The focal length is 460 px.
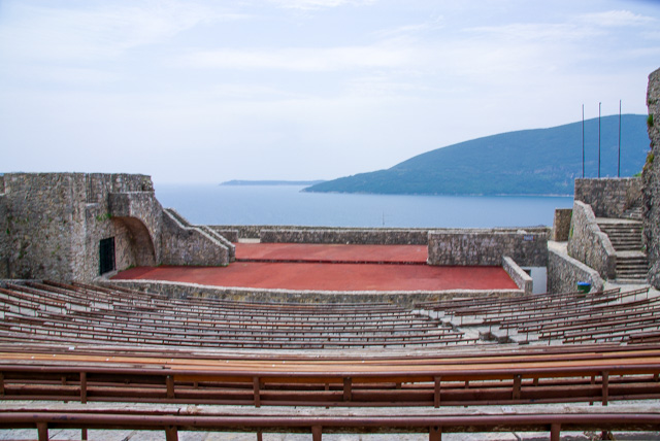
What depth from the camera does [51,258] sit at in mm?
16469

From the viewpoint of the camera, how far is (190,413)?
353cm

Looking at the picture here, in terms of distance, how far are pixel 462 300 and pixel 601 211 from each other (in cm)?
1089

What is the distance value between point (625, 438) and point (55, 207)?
17.5 meters

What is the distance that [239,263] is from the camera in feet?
74.6

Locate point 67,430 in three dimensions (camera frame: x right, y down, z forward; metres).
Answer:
(-2.48, 1.98, 4.38)

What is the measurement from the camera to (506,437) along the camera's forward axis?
3875mm

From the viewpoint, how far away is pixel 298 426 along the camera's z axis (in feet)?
10.4

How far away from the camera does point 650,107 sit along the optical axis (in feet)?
52.4

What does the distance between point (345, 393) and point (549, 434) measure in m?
1.77

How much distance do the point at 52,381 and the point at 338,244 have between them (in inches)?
900

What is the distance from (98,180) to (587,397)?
18.7m

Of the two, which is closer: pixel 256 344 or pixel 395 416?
pixel 395 416

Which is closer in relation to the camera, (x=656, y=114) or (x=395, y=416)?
(x=395, y=416)

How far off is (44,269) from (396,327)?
42.9 feet

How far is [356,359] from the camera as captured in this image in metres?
6.11

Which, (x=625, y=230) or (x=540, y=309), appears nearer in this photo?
(x=540, y=309)

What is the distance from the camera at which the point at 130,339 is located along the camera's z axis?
31.2ft

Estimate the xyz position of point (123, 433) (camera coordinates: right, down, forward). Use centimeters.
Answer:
(-195, 200, 436)

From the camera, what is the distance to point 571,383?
177 inches

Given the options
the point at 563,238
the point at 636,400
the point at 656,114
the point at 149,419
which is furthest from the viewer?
the point at 563,238

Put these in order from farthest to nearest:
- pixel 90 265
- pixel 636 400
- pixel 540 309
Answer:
pixel 90 265, pixel 540 309, pixel 636 400

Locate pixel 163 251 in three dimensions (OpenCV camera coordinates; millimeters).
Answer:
(-8161, 1541, 22719)
